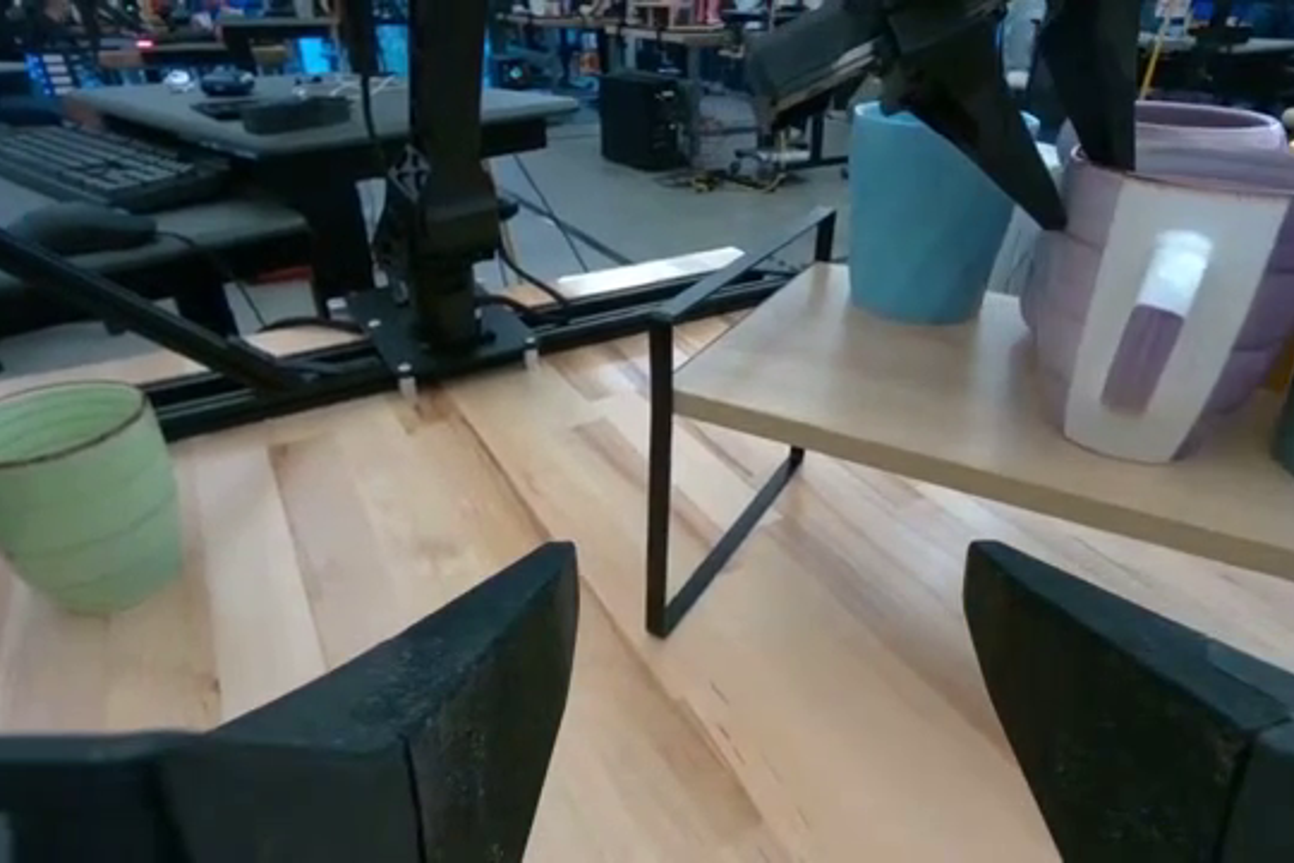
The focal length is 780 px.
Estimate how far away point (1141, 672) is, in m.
0.07
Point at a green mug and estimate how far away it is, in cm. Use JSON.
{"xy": [61, 480], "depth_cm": 36.6}
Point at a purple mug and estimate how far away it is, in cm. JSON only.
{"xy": [1170, 298], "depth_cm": 22.4}
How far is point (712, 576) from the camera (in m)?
0.45
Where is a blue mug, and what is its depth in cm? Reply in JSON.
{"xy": [930, 204], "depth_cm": 36.7}
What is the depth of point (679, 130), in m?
4.92
